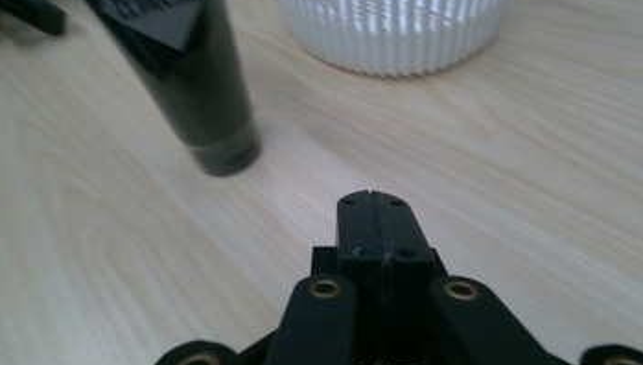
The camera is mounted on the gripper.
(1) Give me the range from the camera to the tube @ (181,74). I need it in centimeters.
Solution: The camera is 15.9 centimeters from the tube @ (181,74).
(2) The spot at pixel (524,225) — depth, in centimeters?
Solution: Approximately 16.8 centimeters.
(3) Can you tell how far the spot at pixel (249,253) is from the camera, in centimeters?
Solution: Depth: 17.7 centimeters.
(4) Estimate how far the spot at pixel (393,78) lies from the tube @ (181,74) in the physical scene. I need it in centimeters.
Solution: About 12.7 centimeters apart.
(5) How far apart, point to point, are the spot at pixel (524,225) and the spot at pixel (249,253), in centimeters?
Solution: I get 11.9 centimeters.
